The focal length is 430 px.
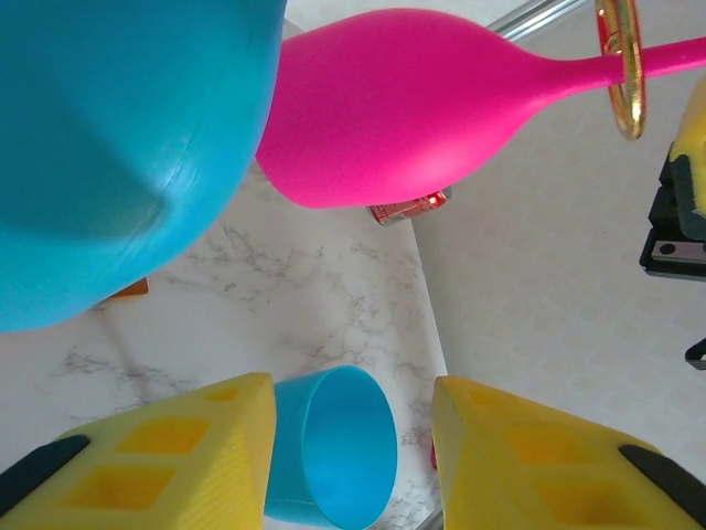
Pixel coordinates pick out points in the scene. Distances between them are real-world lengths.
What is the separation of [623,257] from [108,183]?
0.700m

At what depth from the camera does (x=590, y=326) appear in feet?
2.106

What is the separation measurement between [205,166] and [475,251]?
70.8cm

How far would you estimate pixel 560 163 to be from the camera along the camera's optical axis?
674 mm

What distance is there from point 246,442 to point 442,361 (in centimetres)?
67.6

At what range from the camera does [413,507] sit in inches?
21.14

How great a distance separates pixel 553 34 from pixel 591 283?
0.402 m

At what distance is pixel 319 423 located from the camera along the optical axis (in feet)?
0.941

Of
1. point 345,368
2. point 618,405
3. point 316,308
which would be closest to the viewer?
point 345,368

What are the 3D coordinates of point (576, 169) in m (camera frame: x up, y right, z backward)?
(0.144, 0.347, -0.661)

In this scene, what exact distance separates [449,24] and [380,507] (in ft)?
0.759

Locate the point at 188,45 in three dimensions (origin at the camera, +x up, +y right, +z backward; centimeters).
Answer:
(3.5, -2.6, -6.9)

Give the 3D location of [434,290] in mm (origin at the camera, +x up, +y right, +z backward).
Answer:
(-51, 150, -787)

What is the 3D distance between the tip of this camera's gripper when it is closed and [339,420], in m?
0.199

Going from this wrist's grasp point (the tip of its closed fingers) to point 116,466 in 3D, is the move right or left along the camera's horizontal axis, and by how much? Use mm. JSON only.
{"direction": "left", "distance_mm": 32}

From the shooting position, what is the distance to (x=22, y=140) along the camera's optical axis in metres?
0.064

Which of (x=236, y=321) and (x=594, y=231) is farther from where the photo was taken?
(x=594, y=231)

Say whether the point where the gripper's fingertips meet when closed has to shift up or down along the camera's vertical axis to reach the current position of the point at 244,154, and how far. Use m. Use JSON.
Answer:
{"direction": "up", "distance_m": 0.052}

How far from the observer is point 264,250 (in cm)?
45.2

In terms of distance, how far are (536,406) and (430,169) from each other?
10.1 centimetres

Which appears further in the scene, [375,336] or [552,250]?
[552,250]

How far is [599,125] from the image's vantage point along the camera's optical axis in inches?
25.40

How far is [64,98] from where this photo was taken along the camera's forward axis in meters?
0.064

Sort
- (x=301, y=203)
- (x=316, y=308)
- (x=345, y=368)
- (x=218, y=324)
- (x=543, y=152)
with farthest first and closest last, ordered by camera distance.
1. (x=543, y=152)
2. (x=316, y=308)
3. (x=218, y=324)
4. (x=345, y=368)
5. (x=301, y=203)

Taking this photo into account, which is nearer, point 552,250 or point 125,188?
point 125,188

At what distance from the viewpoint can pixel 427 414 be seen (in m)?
0.622

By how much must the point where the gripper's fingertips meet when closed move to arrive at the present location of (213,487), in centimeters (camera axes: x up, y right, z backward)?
(0.0, -1.9, 3.8)
